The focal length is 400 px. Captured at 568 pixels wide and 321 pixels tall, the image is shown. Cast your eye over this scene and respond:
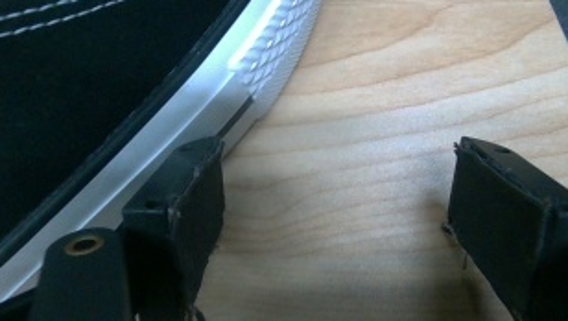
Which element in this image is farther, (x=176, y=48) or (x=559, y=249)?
(x=176, y=48)

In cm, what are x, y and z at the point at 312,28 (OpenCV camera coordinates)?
(1.0, -4.5, 13.5)

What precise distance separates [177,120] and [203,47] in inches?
0.70

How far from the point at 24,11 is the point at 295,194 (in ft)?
0.238

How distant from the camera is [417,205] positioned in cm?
10.7

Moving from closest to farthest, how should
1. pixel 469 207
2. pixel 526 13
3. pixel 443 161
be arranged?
pixel 469 207
pixel 443 161
pixel 526 13

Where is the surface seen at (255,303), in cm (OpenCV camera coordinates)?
(-0.7, 3.5, 9.9)

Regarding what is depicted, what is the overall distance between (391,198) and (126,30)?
0.252 feet

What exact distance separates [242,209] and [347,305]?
0.119ft

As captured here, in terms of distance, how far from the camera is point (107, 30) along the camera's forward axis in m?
0.083

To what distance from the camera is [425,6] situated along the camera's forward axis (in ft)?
0.452

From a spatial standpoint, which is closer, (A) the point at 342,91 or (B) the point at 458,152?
(B) the point at 458,152

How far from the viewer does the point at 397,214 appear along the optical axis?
0.106 meters

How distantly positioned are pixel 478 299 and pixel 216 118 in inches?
3.07

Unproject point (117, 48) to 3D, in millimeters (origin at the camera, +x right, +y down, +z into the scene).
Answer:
(-35, -23, 84)

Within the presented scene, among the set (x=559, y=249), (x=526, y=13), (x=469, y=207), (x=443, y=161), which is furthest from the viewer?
(x=526, y=13)

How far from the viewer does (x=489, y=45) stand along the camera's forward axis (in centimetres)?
13.0

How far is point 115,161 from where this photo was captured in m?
0.085

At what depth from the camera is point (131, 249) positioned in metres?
0.066

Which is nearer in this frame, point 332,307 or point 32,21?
point 32,21

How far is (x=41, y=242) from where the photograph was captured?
0.258ft

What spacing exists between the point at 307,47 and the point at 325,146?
38 millimetres

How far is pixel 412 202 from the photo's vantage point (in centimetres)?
10.8
